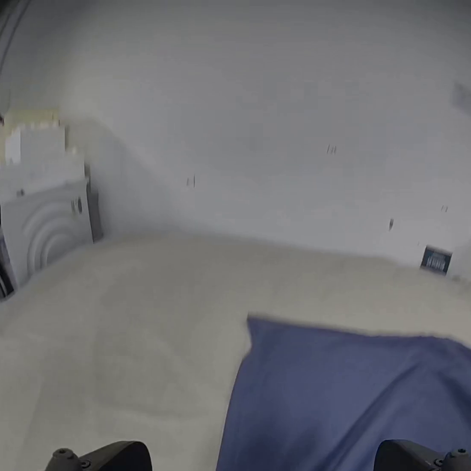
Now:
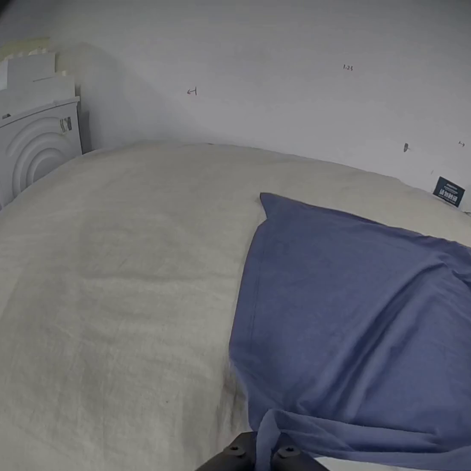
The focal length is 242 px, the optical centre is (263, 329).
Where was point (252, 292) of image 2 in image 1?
[235, 429]
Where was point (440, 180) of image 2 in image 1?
[427, 250]
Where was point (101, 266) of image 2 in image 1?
[113, 394]
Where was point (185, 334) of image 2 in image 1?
[183, 466]
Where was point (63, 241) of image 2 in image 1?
[78, 357]
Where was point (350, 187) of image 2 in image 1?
[335, 286]
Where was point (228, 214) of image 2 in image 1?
[219, 342]
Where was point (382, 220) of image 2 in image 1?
[362, 325]
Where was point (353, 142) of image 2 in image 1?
[341, 227]
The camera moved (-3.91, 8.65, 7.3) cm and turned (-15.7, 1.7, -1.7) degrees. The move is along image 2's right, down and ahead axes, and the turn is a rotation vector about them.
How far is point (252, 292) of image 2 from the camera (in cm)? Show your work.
In image 1: (235, 429)
Lens distortion: too large to triangulate
Depth ≈ 26.2 cm
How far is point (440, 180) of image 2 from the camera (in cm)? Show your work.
In image 1: (427, 250)
Lens distortion: too large to triangulate
Depth ≈ 82.4 cm
